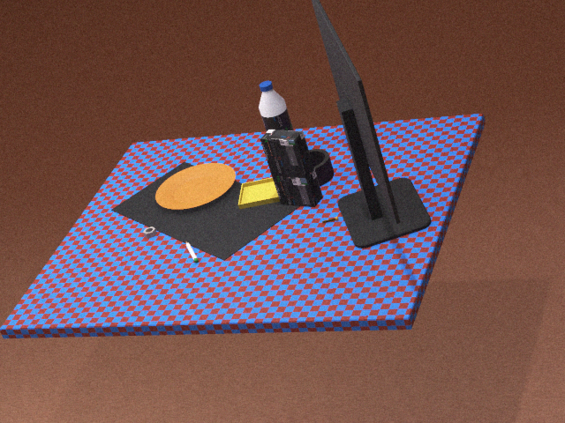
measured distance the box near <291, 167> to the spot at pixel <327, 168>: 0.14 m
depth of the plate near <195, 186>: 3.36 m
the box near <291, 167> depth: 3.11 m
